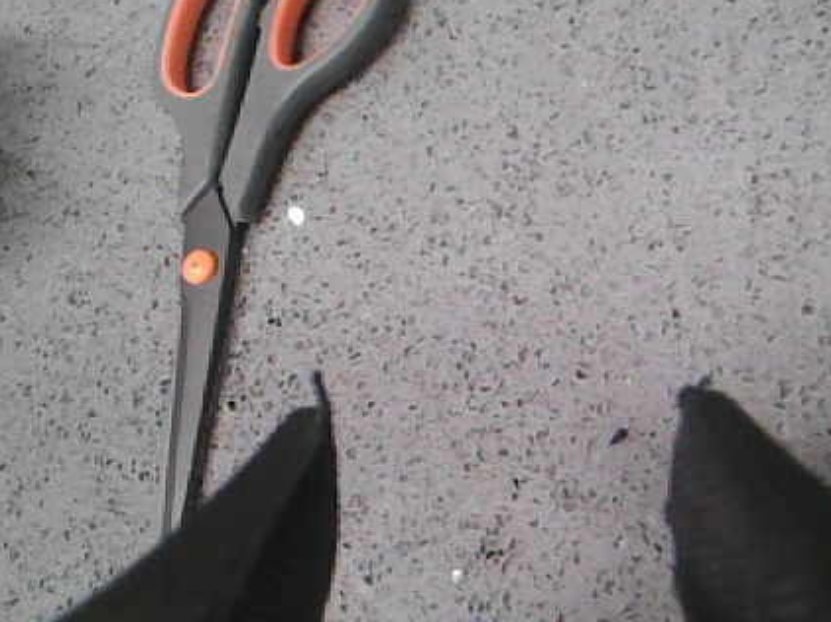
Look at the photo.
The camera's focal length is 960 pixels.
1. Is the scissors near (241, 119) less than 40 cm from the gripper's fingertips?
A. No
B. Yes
B. Yes
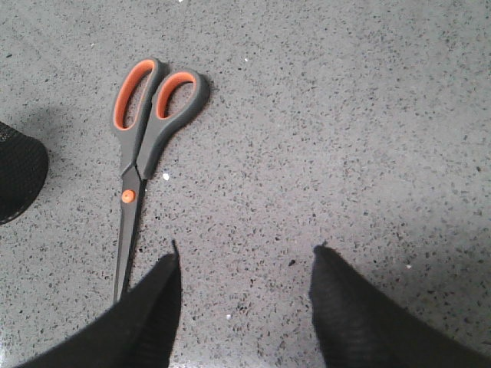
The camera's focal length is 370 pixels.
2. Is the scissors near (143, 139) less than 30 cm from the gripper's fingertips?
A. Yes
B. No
A. Yes
